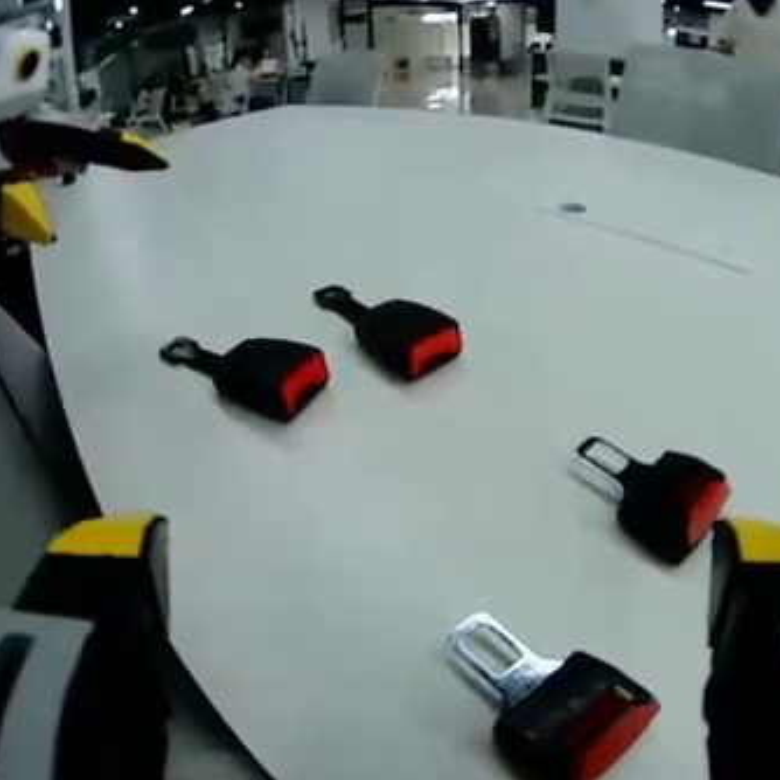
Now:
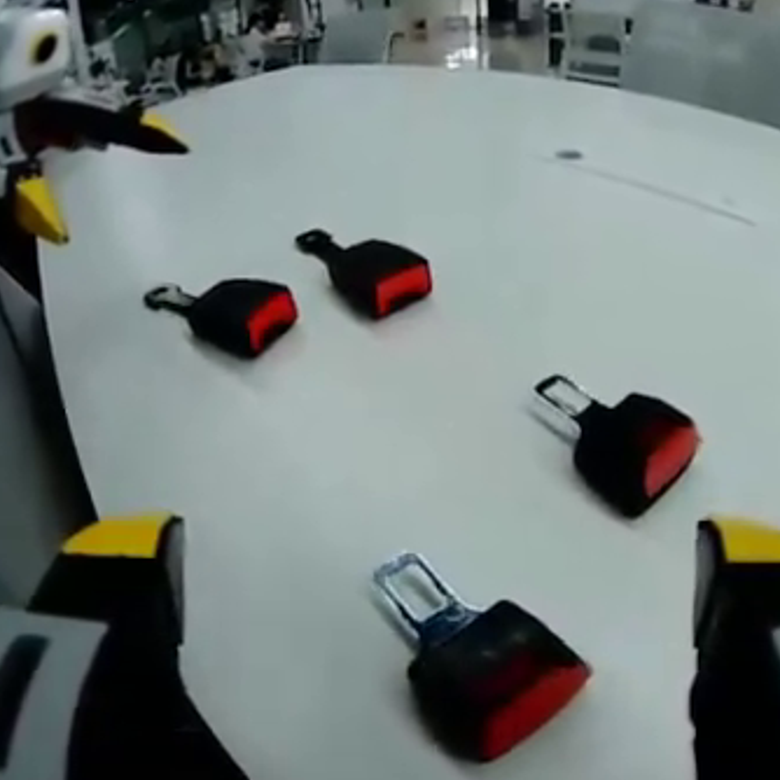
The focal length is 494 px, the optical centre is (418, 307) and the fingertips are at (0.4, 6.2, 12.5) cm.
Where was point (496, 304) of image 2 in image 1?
[522, 364]
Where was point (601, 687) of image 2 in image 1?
[665, 718]
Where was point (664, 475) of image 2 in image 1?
[703, 526]
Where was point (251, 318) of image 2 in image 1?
[283, 381]
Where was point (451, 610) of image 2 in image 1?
[527, 665]
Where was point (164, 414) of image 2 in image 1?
[197, 478]
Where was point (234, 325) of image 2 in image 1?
[265, 387]
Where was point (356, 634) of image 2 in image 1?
[432, 695]
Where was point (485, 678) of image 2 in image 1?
[572, 723]
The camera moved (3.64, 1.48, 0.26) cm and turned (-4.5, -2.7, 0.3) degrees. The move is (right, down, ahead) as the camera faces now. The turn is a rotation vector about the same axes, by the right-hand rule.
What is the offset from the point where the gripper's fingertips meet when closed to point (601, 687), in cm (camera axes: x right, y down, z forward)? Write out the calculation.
In image 1: (665, 718)
Lens distortion: too large to triangulate
Depth ≈ 13.2 cm
Right of the camera ≈ 6.7 cm
Down from the camera ≈ 14.0 cm
Offset = (right, down, depth) - fingertips = (6.7, 14.0, 13.2) - (0.4, 6.2, 12.5) = (6.3, 7.8, 0.7) cm
Would closing now pinch that exact spot? no
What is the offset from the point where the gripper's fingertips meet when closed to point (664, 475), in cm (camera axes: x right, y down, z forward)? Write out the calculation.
In image 1: (703, 526)
Lens distortion: too large to triangulate
Depth ≈ 18.6 cm
Right of the camera ≈ 10.7 cm
Down from the camera ≈ 7.3 cm
Offset = (right, down, depth) - fingertips = (10.7, 7.3, 18.6) - (0.4, 6.2, 12.5) = (10.3, 1.1, 6.1) cm
Would closing now pinch that exact spot? no
